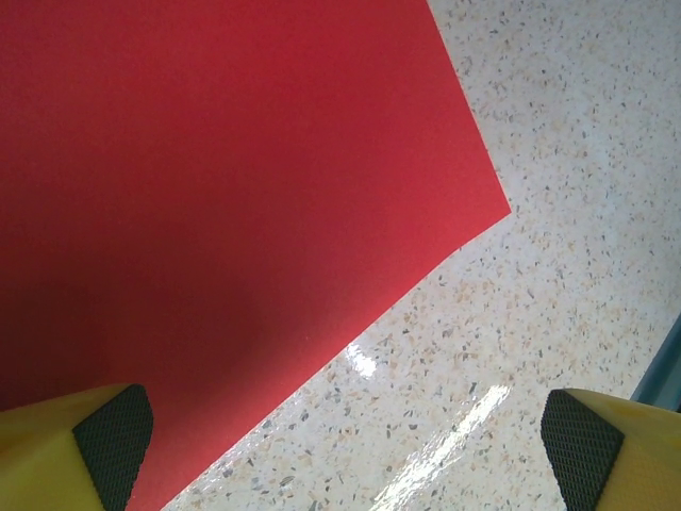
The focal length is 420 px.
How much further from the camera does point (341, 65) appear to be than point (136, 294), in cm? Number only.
3.3
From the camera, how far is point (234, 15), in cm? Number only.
11.9
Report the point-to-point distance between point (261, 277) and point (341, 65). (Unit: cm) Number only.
7.6
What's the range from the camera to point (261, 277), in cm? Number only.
12.3
